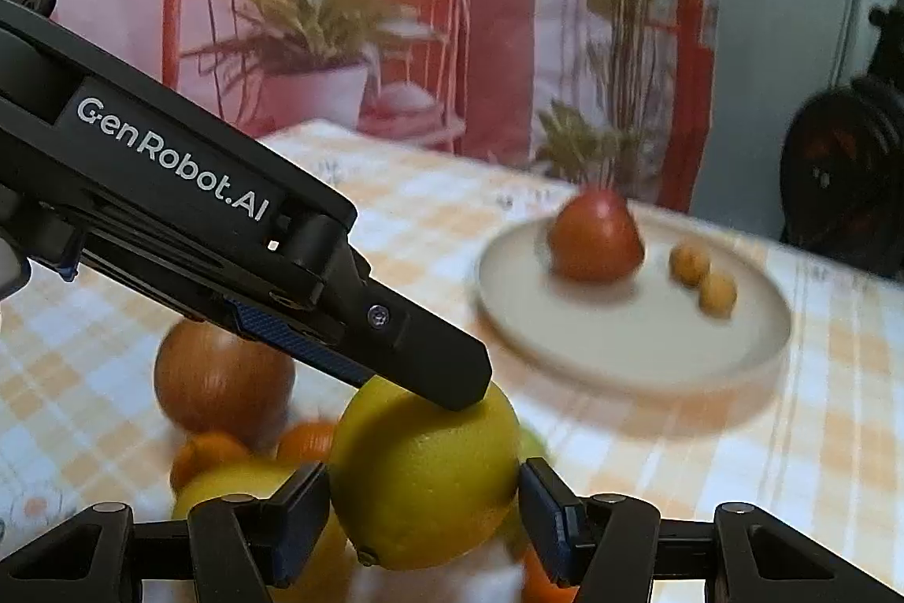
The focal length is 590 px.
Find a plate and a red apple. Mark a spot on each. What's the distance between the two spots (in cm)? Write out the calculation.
Plate: pixel (649, 358), depth ~ 31.2 cm
Red apple: pixel (598, 240), depth ~ 34.0 cm
Difference across the image ~ 7.3 cm
Depth difference = 34.0 - 31.2 = 2.8 cm
Total distance = sqrt(difference across the image**2 + depth difference**2) = sqrt(7.3**2 + 2.8**2) = 7.8 cm
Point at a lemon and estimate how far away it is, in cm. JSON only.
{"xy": [428, 484], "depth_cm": 13.2}
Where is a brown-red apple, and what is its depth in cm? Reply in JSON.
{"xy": [220, 374], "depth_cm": 24.2}
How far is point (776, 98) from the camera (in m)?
1.263
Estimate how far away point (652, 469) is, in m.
0.251
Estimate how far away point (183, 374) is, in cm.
24.2
